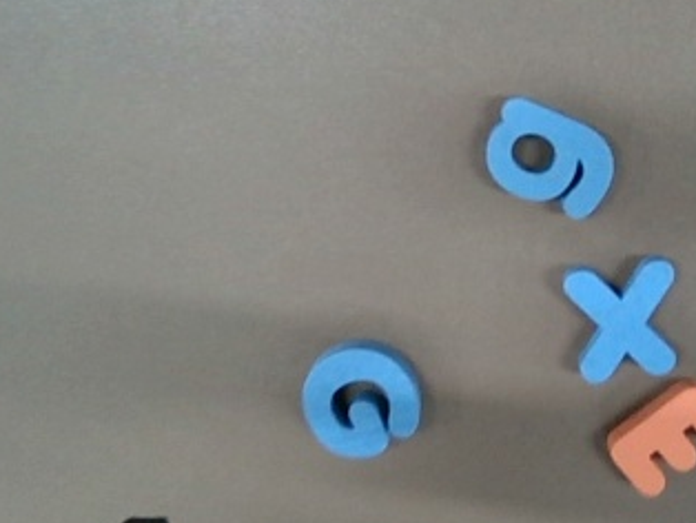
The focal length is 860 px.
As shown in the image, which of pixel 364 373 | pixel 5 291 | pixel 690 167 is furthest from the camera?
pixel 5 291

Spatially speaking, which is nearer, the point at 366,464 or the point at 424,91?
the point at 424,91

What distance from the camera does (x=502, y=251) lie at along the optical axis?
23.1 cm

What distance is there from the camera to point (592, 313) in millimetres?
224

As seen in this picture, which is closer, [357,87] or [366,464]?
[357,87]

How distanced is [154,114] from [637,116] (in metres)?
0.13

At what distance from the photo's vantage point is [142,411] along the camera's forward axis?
10.24 inches

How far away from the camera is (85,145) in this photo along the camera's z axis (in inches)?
9.61

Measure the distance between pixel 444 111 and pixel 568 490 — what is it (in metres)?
0.12

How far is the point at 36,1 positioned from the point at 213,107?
0.05 m

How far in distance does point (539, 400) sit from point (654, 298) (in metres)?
0.04

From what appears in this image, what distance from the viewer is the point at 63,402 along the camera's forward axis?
26.4 centimetres

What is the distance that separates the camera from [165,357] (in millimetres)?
255

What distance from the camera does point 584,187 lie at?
0.21 metres

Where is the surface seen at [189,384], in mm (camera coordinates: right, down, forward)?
(-44, 35, 256)

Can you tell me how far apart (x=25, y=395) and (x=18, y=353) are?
0.01m

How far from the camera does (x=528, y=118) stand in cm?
21.4

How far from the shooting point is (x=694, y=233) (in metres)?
0.22

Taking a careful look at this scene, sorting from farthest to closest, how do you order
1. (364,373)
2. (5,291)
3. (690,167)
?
(5,291)
(364,373)
(690,167)

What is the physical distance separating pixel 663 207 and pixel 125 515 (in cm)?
18.1

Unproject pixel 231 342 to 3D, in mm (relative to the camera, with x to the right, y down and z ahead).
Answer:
(-32, 23, 251)

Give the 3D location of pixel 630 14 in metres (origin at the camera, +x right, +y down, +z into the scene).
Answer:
(0.072, -0.064, 0.211)
